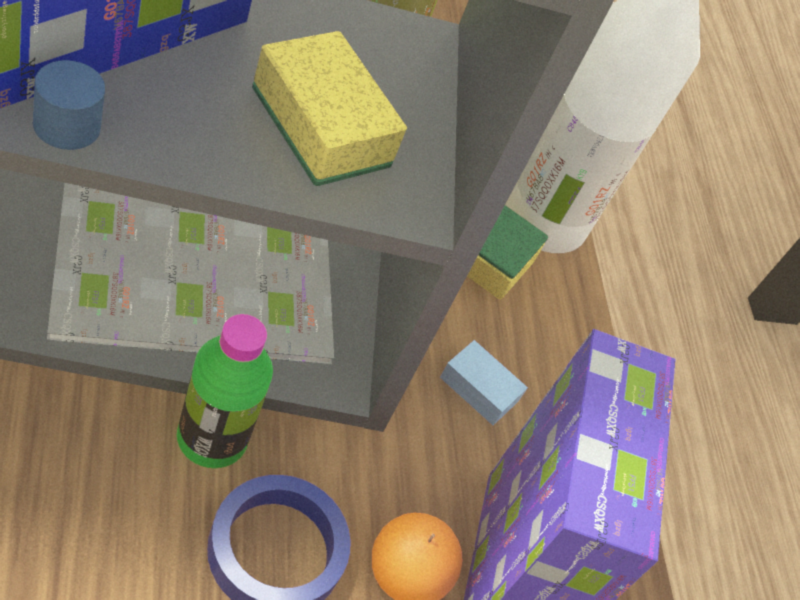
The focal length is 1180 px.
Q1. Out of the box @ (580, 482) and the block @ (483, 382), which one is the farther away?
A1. the block

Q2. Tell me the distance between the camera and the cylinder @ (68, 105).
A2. 69.6 cm

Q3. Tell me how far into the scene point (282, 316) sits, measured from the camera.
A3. 95.1 cm

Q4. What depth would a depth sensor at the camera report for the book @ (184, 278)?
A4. 94.6 cm

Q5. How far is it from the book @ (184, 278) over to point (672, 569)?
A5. 137.3 cm

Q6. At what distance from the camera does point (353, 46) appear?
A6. 85.2 cm

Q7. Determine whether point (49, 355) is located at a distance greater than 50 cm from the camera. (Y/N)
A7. Y

